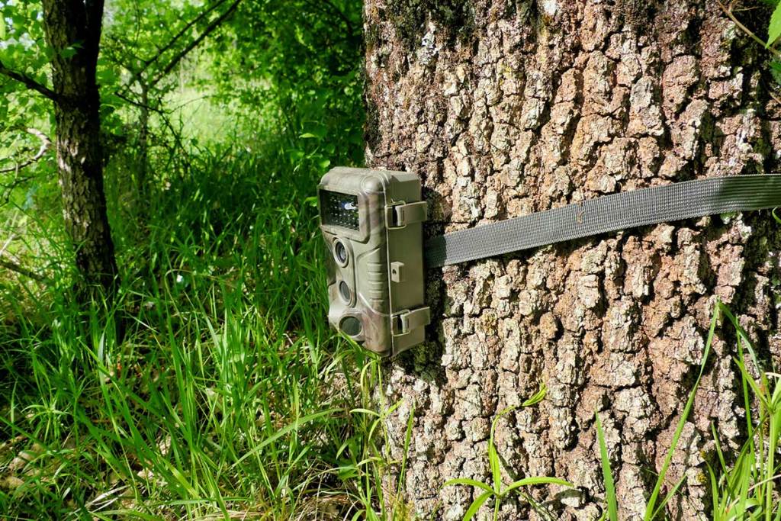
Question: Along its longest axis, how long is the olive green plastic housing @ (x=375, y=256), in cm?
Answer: 13.2 centimeters

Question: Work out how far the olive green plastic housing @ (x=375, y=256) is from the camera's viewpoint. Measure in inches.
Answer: 24.1 inches

